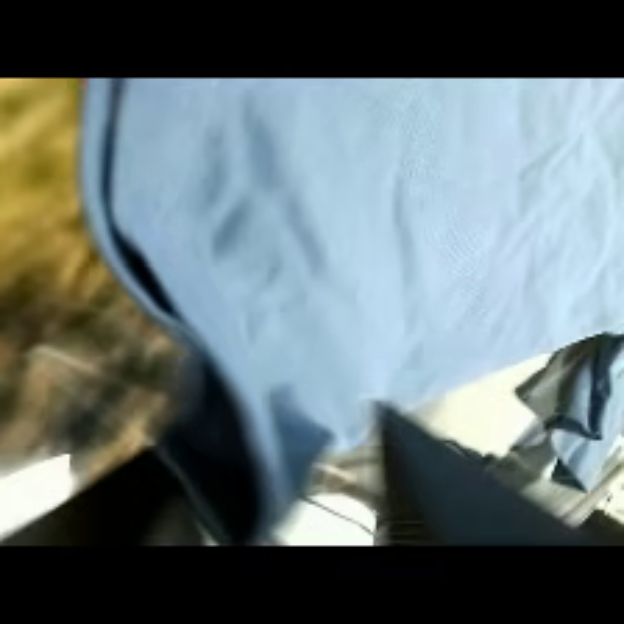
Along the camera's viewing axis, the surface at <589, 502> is 70 centimetres out.
